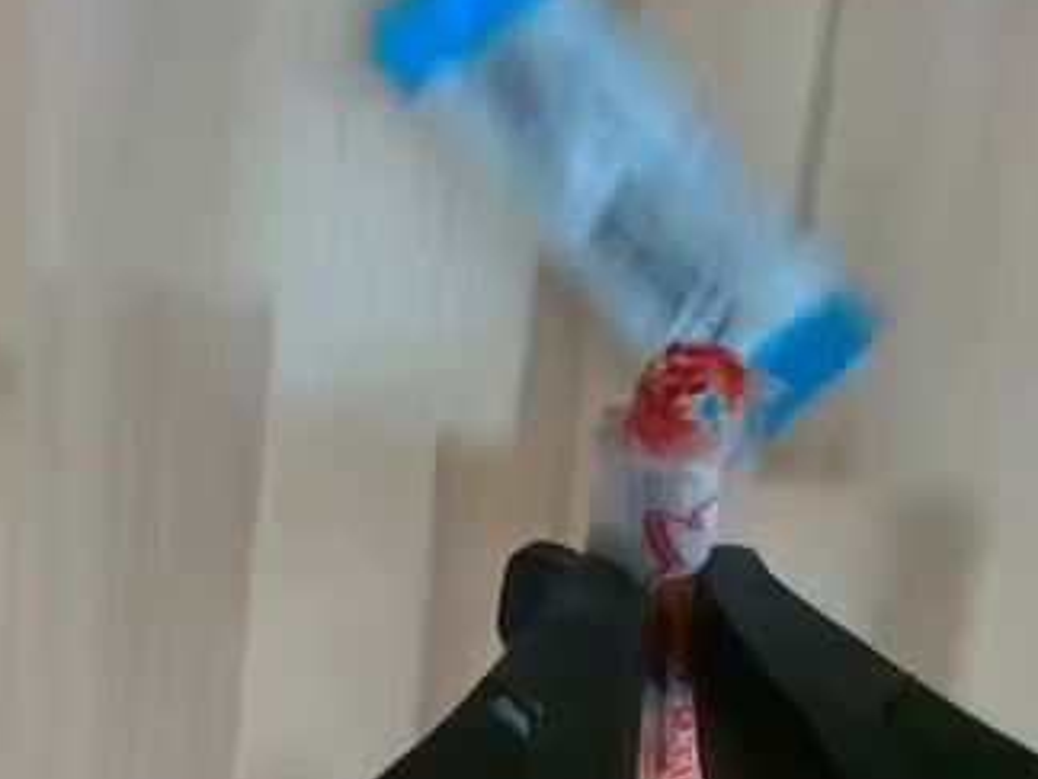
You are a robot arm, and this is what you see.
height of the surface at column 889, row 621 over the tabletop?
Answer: Roughly 0.0 cm
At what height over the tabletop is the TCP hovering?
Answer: Roughly 7.6 cm
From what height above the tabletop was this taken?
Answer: Roughly 18.2 cm
